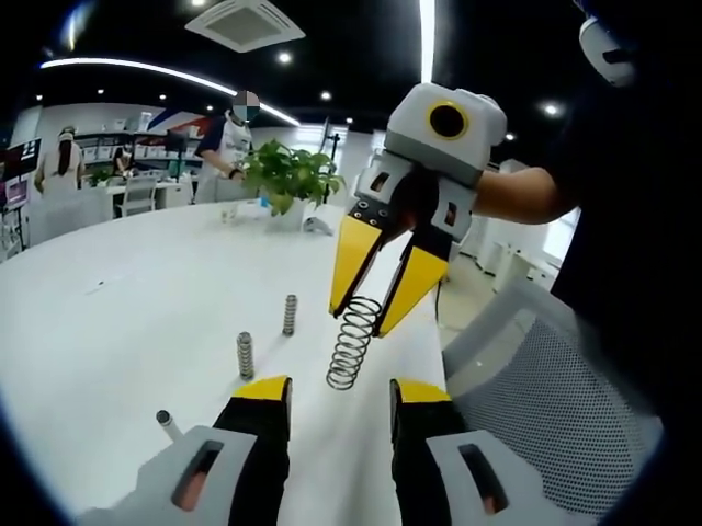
The estimated depth of point (440,362) from the camera is 29.8 cm.
Between point (268,342) and point (399,92), the object deeper in the scene is point (399,92).
Measured from the camera, point (210,227) is 70.0 cm away.
Relative to the camera, point (471,119) sits at a depth of 11.2 cm.
